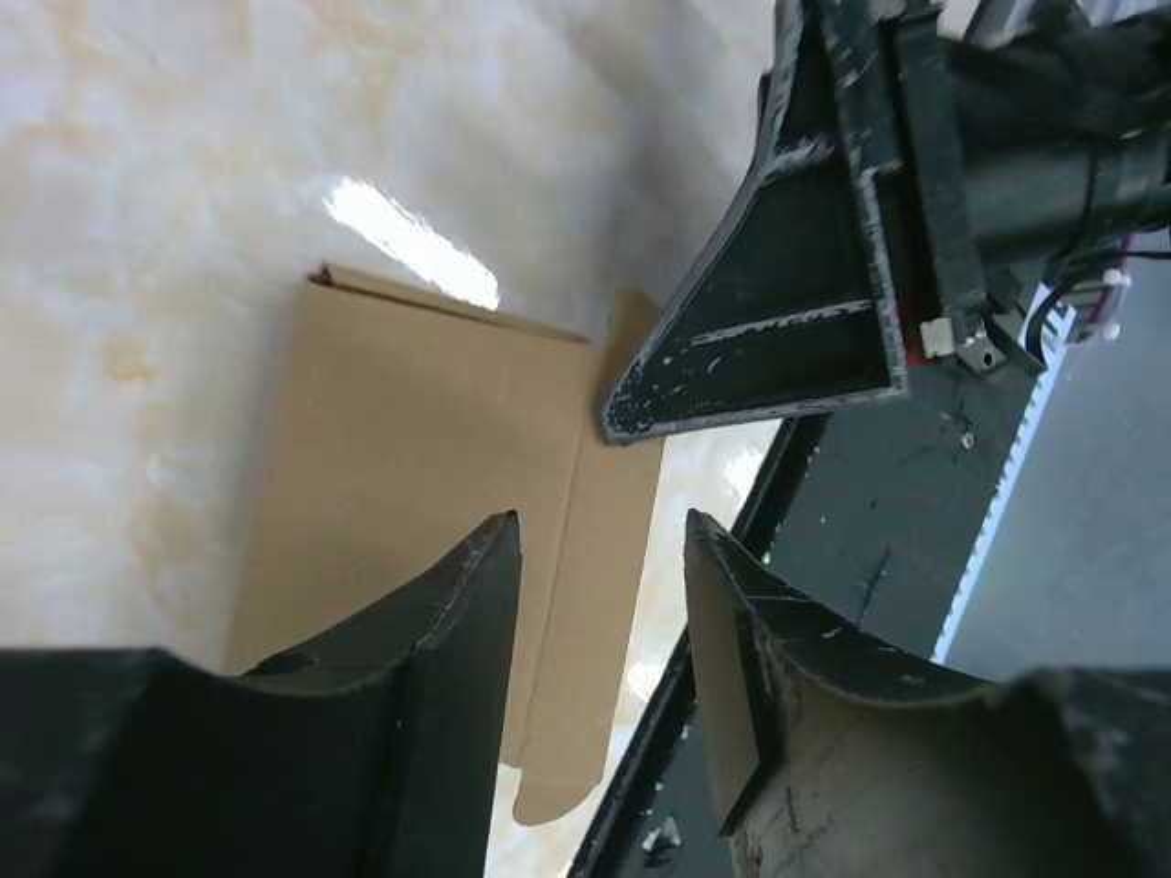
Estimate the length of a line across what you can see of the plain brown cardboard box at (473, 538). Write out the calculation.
Actual span ≈ 13.2 cm
Edges: (261, 497), (639, 570)
Span in the image = √((639 − 261)² + (570 − 497)²) = 385 px
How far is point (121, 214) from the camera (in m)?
0.190
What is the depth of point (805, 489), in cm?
30.5
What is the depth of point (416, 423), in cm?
21.6
